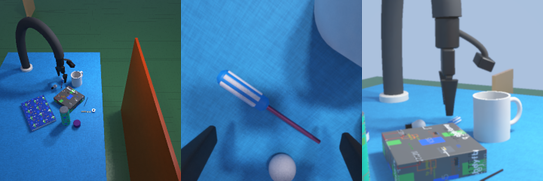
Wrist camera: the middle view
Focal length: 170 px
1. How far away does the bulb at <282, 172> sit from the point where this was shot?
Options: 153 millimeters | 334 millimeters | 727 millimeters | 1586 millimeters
153 millimeters
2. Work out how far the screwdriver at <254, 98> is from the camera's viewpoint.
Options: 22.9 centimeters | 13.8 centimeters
13.8 centimeters
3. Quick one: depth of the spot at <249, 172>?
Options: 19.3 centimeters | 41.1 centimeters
19.3 centimeters
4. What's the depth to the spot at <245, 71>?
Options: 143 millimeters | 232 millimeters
143 millimeters
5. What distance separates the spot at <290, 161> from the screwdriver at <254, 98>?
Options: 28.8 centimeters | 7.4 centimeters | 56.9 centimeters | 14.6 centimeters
7.4 centimeters
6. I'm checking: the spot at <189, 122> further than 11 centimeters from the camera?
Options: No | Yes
Yes
